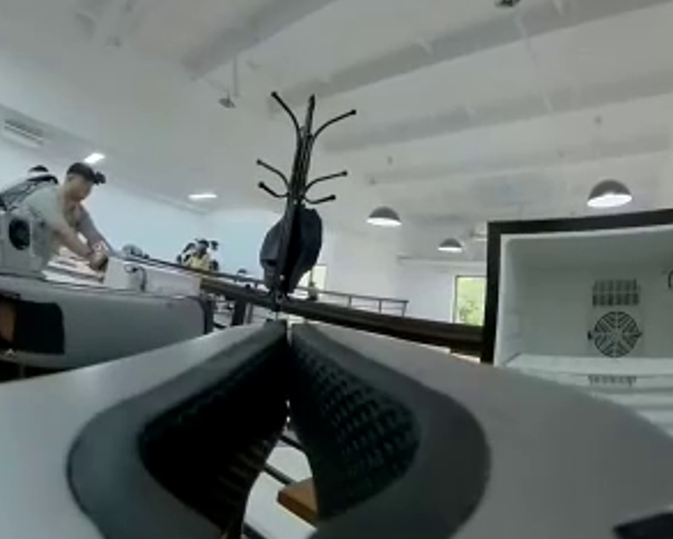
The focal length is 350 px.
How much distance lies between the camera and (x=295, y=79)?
4.257 meters

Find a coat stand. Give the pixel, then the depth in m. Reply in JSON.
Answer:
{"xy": [295, 228], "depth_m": 1.478}

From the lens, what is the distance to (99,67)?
3484 mm

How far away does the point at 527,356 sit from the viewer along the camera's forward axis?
2.737ft

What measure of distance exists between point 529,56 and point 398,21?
5.544ft

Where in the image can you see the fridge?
(619, 331)

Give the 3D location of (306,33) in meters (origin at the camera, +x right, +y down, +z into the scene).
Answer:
(-0.293, -2.750, 3.420)

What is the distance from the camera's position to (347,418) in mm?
91

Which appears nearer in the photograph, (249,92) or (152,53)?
(152,53)

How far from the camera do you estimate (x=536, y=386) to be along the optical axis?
0.248ft

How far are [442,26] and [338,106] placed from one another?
6.479ft

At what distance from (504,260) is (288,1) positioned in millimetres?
3692

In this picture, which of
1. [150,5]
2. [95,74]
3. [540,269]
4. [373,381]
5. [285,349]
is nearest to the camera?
[373,381]

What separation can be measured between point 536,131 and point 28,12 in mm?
7485

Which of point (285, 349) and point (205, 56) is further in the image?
point (205, 56)

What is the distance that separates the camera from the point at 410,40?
346.3 cm

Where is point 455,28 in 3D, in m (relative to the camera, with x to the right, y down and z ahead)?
(1.474, -2.590, 3.223)

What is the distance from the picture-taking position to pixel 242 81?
4273mm

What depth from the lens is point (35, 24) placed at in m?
2.742
